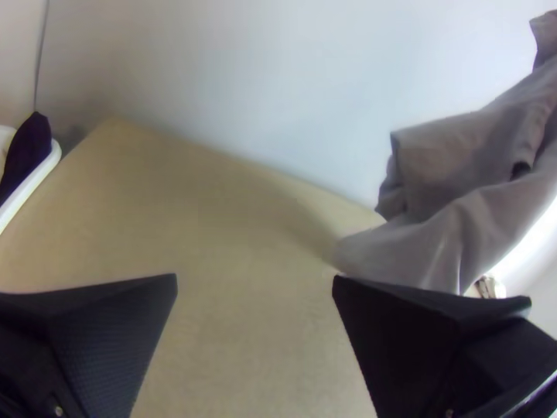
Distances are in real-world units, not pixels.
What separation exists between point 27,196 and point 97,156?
0.480 ft

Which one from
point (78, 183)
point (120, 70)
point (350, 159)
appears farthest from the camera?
point (350, 159)

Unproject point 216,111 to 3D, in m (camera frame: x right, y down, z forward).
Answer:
(-0.139, -0.228, 0.578)

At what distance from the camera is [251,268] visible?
35.0 cm

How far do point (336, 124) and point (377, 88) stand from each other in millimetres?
134

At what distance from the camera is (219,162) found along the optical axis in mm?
503

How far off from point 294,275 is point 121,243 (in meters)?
0.238

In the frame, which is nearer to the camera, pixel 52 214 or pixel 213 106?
pixel 52 214

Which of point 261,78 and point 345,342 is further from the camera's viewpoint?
point 261,78

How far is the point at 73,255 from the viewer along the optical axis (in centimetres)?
23.9

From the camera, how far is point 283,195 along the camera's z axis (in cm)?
51.1

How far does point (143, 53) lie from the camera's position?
0.469 metres

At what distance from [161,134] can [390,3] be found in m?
0.570

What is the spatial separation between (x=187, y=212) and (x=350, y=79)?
44.7cm

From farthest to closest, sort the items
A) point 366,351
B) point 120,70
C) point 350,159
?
point 350,159, point 120,70, point 366,351

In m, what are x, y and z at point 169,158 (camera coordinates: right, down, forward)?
(-0.194, -0.092, 0.445)

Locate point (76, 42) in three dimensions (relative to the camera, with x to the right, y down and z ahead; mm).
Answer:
(-483, -421, 420)

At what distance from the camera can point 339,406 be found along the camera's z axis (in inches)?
9.71

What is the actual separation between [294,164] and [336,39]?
1.081 ft

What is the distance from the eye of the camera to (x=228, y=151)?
64.6 centimetres

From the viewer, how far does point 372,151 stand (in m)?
0.652

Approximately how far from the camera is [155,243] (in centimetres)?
30.9

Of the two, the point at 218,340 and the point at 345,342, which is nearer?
the point at 218,340
